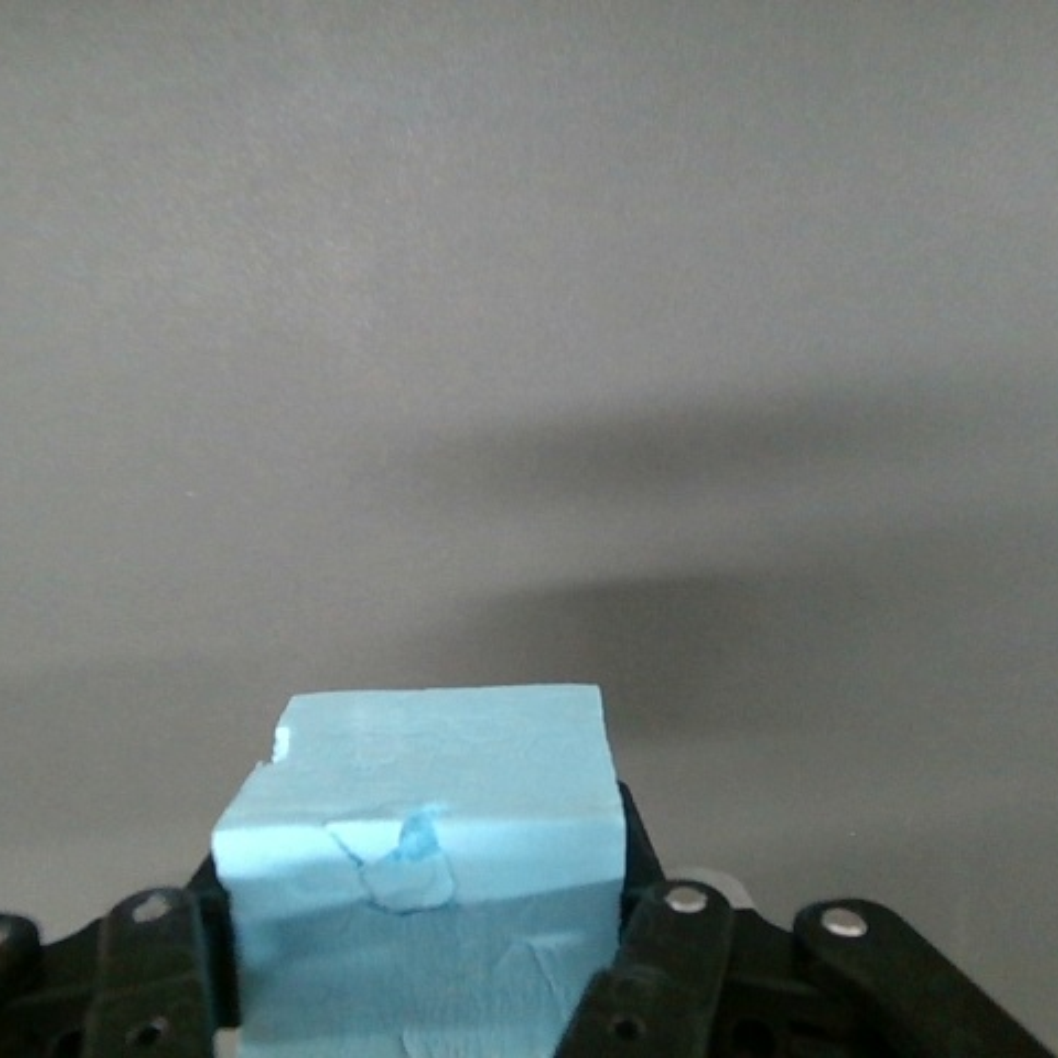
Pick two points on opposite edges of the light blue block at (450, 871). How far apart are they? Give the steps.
Real size ≈ 5.8 cm
Edge pixels: (219, 871), (622, 871)
Apparent size = 622 - 219 = 403 px
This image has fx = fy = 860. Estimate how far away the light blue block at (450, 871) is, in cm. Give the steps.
Depth = focal length * real size / apparent size = 860 * 5.8 / 403 = 12.4 cm
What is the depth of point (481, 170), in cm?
28.6
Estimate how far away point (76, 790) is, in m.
0.346
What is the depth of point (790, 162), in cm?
28.6
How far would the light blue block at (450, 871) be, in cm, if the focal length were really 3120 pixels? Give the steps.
Depth = focal length * real size / apparent size = 3120 * 5.8 / 403 = 44.9 cm
